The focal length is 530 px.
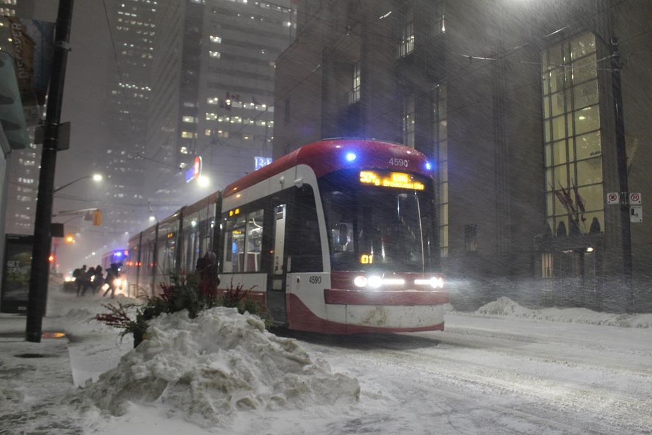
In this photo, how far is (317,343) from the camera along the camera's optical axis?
985cm

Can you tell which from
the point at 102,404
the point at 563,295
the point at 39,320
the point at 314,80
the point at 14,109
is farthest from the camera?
the point at 314,80

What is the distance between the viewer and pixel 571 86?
20828 millimetres

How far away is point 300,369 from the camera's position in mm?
5145

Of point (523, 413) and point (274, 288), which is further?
point (274, 288)

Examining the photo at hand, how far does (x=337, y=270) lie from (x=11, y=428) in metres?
5.57

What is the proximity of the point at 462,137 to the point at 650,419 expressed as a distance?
21.4 metres

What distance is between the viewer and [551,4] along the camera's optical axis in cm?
2141

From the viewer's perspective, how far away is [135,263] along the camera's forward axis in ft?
93.2

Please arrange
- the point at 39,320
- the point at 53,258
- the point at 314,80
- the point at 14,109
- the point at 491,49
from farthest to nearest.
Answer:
the point at 53,258
the point at 314,80
the point at 491,49
the point at 14,109
the point at 39,320

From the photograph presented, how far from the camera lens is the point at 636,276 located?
54.0ft

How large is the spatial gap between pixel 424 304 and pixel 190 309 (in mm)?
4545

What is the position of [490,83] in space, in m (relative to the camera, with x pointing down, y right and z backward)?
(-6.04, 7.43, -23.72)

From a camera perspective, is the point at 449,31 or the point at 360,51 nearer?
the point at 449,31

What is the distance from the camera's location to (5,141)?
1227 centimetres

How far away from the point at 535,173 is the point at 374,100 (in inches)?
511

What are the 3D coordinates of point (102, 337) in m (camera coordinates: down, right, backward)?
(2.44, -4.56, -10.70)

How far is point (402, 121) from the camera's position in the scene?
29797 millimetres

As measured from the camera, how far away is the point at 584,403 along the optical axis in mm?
5254

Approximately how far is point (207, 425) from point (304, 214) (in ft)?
18.6

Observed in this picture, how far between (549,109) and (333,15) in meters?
20.9

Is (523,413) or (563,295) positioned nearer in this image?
(523,413)

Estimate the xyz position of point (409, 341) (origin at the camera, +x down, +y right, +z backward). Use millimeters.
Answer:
(2425, 1623, -10258)
